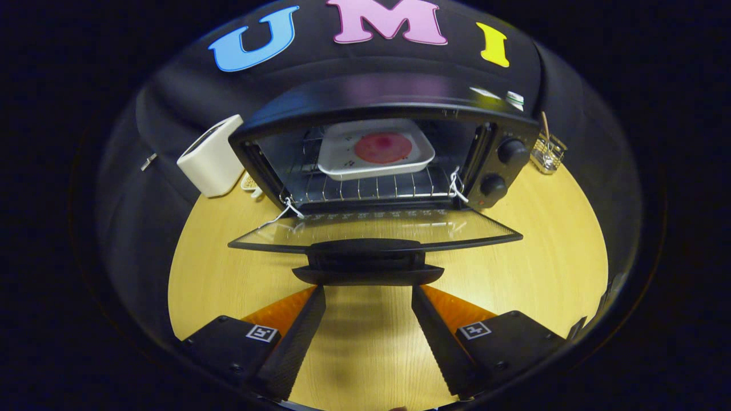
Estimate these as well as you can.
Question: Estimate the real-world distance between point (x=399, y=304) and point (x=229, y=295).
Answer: They're about 27.7 centimetres apart.

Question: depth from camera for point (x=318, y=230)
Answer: The camera is 27.1 centimetres from point (x=318, y=230).

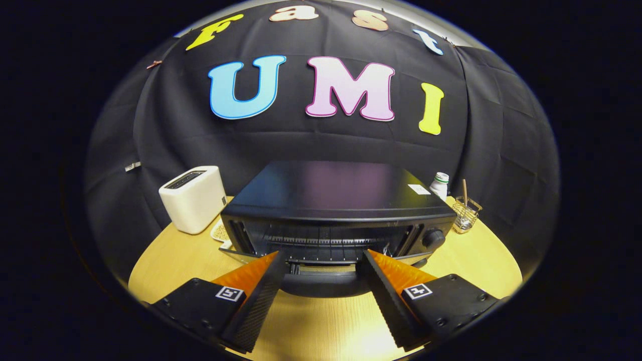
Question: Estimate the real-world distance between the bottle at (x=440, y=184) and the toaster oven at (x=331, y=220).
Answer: They're about 33.9 centimetres apart.

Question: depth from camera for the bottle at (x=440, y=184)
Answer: The camera is 34.5 centimetres from the bottle at (x=440, y=184).

